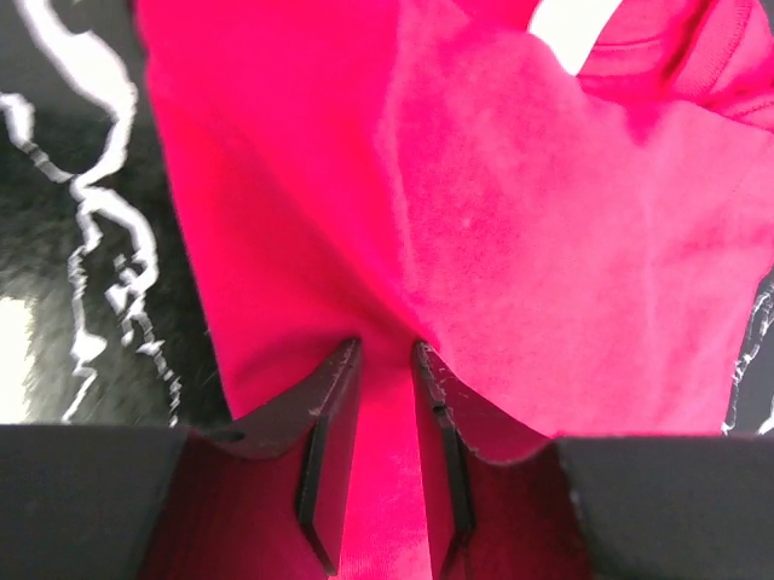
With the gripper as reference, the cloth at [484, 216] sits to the right.
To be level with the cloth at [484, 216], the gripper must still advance 3.6 cm.
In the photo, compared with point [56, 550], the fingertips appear higher.
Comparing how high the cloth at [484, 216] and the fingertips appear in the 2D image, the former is higher.
